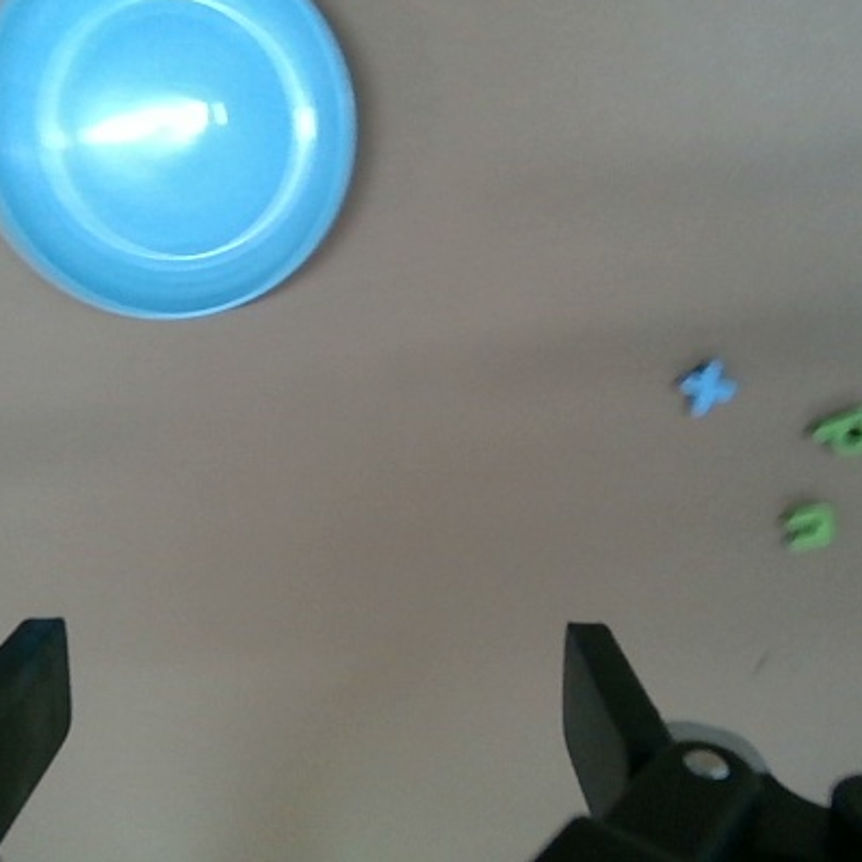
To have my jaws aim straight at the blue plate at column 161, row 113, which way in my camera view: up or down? up
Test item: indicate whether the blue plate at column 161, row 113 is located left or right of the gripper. left
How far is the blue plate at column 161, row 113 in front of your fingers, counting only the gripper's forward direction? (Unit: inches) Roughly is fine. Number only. 12
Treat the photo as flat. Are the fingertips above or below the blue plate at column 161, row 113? below
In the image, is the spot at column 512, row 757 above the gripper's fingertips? no
